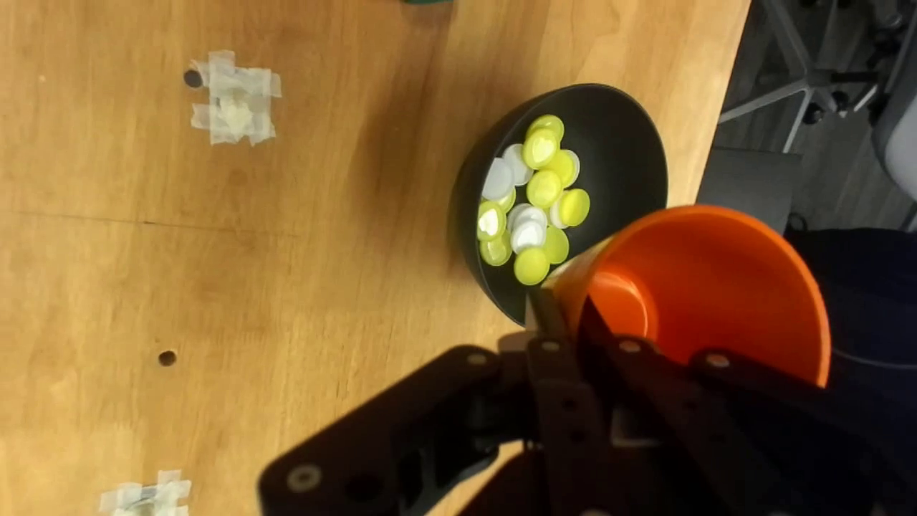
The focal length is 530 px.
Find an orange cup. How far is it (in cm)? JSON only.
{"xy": [698, 282], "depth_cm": 19.3}
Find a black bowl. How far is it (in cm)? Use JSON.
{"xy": [610, 130], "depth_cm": 38.1}
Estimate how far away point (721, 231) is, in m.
0.174
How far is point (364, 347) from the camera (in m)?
0.377
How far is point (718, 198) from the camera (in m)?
0.997
